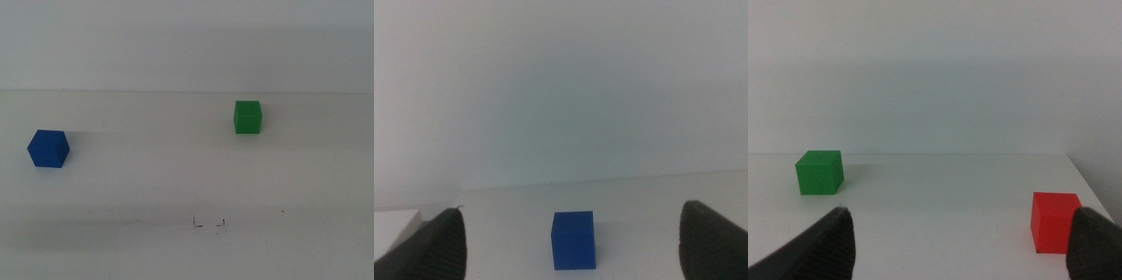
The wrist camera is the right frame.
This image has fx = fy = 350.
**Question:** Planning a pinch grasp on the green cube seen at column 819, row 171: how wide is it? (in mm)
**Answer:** around 68 mm

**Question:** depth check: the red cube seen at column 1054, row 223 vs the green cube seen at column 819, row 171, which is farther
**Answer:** the green cube

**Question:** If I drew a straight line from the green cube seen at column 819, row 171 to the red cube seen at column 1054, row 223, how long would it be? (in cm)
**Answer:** around 32.9 cm

